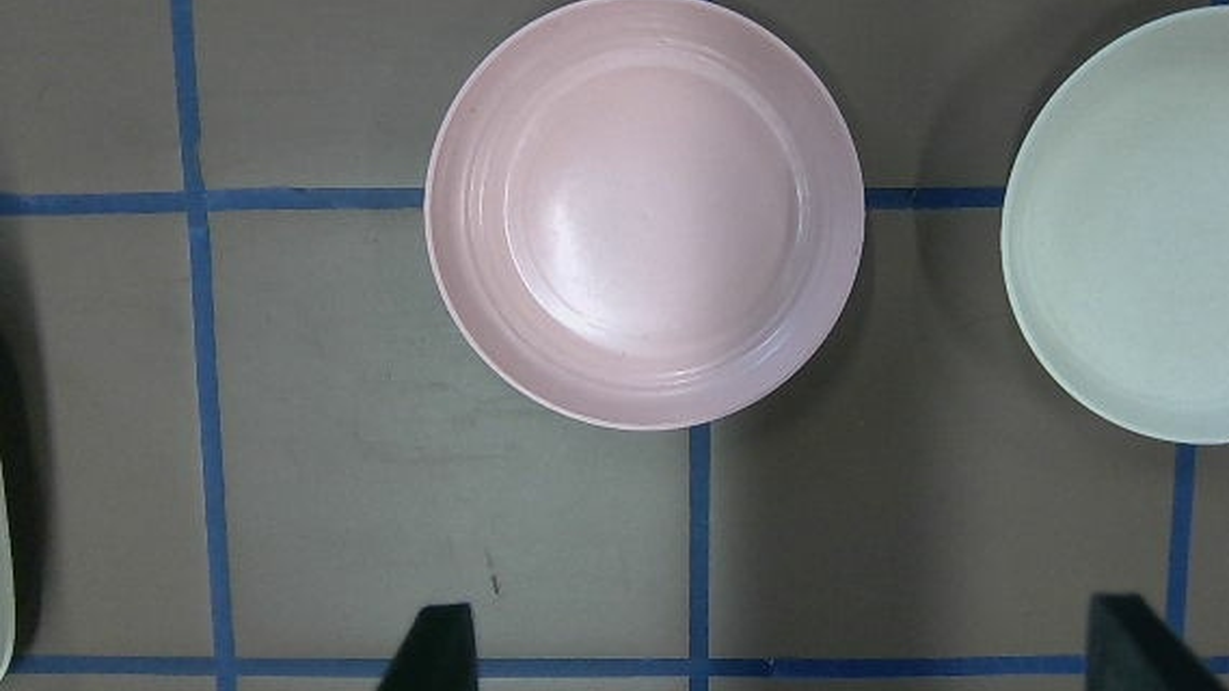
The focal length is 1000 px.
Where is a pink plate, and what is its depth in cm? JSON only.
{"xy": [644, 206], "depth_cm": 48.1}
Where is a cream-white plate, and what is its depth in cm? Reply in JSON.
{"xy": [1193, 227], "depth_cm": 47.7}
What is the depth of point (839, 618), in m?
0.511
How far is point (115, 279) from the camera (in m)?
0.487
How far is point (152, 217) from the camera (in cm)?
48.4
